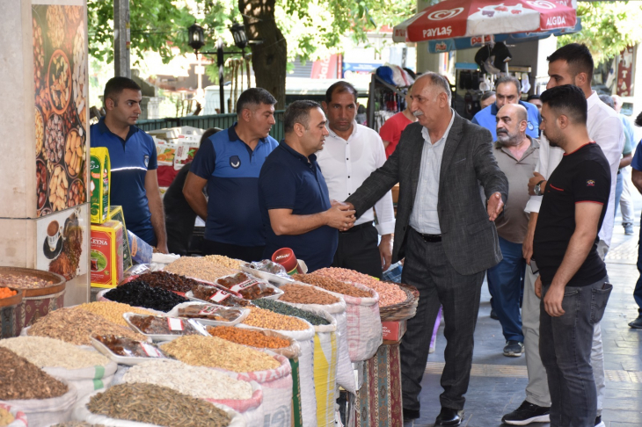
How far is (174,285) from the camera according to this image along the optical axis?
355 centimetres

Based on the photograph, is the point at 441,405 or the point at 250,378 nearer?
the point at 250,378

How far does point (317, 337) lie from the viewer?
308cm

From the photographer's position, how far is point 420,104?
463 cm

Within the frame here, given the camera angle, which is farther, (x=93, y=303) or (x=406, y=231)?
(x=406, y=231)

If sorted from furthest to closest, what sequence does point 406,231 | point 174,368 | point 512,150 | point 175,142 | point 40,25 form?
point 175,142, point 512,150, point 406,231, point 40,25, point 174,368

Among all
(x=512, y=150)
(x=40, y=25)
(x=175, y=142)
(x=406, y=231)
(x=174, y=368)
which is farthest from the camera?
(x=175, y=142)

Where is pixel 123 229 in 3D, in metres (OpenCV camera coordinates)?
(-1.03, 0.08, 3.82)

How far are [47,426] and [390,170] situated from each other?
326cm

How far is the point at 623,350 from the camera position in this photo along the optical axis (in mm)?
6305

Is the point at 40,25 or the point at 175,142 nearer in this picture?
the point at 40,25

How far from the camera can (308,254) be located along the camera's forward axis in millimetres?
4543

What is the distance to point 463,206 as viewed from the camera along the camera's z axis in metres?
4.54

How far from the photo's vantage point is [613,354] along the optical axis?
20.3 ft

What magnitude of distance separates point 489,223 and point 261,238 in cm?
171

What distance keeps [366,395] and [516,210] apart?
9.25 ft

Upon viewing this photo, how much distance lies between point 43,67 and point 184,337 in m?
1.31

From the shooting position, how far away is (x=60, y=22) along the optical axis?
3.23 meters

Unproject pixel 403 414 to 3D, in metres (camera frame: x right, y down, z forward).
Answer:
(0.54, 1.31, 4.77)

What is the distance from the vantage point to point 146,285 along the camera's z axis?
340 centimetres

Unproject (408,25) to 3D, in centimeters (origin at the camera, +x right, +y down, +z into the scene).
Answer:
(118, -252, 984)

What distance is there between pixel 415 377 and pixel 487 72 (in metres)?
7.10

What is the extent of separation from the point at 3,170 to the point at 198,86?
3644cm
